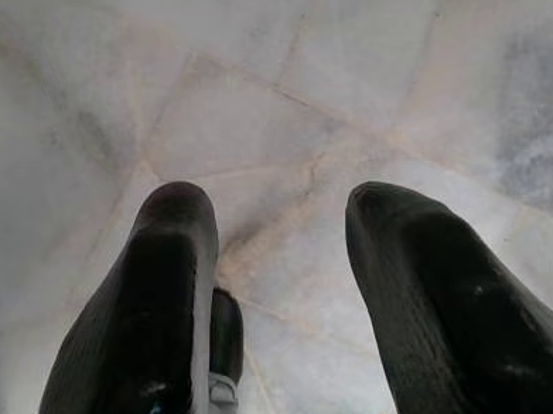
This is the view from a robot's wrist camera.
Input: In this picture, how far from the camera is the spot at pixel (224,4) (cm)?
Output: 69.0 centimeters.
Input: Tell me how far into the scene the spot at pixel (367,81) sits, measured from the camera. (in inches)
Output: 27.3 inches.
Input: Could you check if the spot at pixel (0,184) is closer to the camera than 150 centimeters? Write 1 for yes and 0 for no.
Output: 1
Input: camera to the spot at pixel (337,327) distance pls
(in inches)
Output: 26.6 inches.
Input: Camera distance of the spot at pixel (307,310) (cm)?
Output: 67.4 centimeters.
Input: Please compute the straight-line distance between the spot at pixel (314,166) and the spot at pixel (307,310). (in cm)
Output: 16.7 centimeters.
